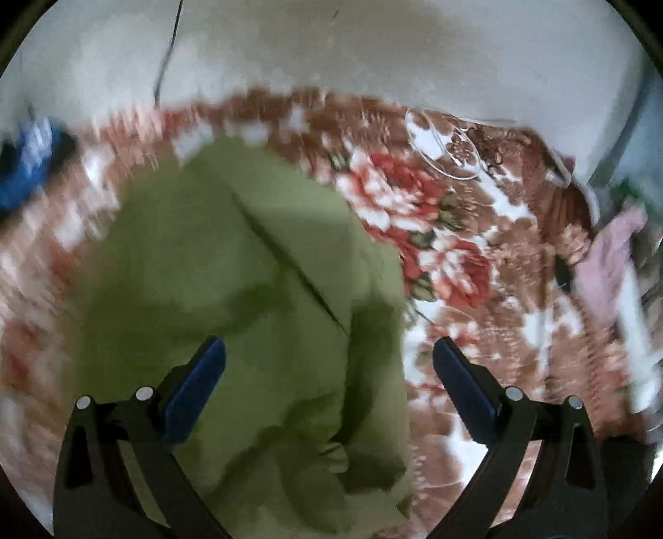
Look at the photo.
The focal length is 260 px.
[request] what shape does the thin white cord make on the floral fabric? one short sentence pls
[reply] It curls into a rounded loop.
[request] The blanket at <477, 291> — depth? (Unit: inches) Leave out the unit.
[reply] 13
[request] Determine the distance from the spot at <451, 201> to the blanket at <477, 291>. (Unit: inches) Leave out the unit.
[reply] 7
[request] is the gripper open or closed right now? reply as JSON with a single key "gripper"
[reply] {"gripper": "open"}
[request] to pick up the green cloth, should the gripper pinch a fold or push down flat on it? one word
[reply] Pinch
